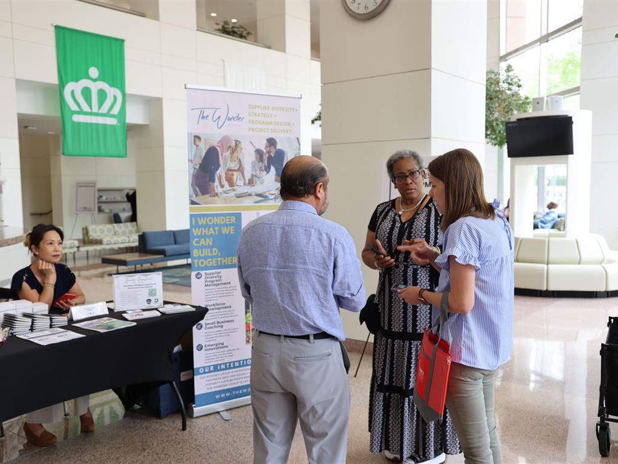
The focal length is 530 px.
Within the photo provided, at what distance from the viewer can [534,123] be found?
8.46m

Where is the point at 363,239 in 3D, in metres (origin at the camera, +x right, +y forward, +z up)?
(0.52, 5.01, -0.07)

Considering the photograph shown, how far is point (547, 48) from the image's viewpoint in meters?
14.5

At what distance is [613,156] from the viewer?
11.9 metres

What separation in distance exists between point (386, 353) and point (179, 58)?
37.7ft

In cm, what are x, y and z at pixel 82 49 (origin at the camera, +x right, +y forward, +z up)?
(-463, 1074, 372)

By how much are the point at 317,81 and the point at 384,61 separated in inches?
473

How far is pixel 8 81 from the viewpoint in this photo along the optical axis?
9752 mm

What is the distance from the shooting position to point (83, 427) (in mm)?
3402

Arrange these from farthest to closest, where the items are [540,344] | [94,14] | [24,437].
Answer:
[94,14], [540,344], [24,437]

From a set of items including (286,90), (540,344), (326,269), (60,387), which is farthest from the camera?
(286,90)

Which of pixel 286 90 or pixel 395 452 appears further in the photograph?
pixel 286 90

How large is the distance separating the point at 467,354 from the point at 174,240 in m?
10.8

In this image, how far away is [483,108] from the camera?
17.3 feet

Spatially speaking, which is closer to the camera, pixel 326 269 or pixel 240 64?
pixel 326 269

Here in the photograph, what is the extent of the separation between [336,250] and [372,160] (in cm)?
304

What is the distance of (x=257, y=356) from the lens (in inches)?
84.0

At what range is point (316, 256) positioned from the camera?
6.58 feet

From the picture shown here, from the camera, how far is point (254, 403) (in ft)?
7.16

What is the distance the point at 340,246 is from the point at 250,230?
0.38m

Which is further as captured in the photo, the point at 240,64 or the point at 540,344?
the point at 240,64

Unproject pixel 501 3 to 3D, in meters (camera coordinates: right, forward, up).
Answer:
(5.68, 15.87, 6.74)

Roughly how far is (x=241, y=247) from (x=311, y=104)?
14.9m
